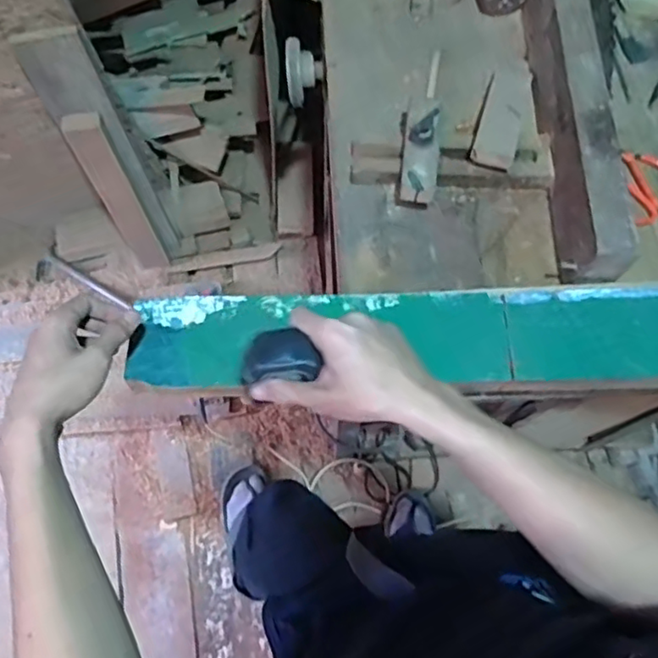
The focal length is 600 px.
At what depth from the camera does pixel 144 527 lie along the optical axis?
1378 mm

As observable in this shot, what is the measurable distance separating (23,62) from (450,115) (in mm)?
675

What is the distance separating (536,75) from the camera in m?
0.789

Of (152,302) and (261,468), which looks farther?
(261,468)

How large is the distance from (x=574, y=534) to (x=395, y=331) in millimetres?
195

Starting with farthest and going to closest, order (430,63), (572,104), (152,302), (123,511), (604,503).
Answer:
1. (123,511)
2. (430,63)
3. (572,104)
4. (152,302)
5. (604,503)

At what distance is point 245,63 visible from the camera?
149.1 centimetres

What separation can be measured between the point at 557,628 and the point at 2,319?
137.7cm

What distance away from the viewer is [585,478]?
43.2cm

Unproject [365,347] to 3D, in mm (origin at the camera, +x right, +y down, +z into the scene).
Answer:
(28, 13, 462)

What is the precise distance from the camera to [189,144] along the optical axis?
1.309m

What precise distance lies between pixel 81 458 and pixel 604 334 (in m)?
1.214

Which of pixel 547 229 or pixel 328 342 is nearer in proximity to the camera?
pixel 328 342

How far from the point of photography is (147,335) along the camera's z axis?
1.888 feet

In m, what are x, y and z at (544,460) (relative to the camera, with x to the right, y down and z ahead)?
(0.152, 0.091, 0.431)

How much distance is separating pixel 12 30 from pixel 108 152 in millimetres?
254

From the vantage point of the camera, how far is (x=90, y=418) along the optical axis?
4.558ft

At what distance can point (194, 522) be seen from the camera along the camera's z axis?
137.8 cm

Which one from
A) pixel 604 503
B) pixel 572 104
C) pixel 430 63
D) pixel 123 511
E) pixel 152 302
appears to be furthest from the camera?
pixel 123 511

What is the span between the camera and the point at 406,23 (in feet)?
2.726

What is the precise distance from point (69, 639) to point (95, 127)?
2.896 feet

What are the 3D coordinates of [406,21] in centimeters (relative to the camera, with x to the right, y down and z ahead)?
(10.9, -44.0, 83.3)

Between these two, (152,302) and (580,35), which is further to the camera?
(580,35)
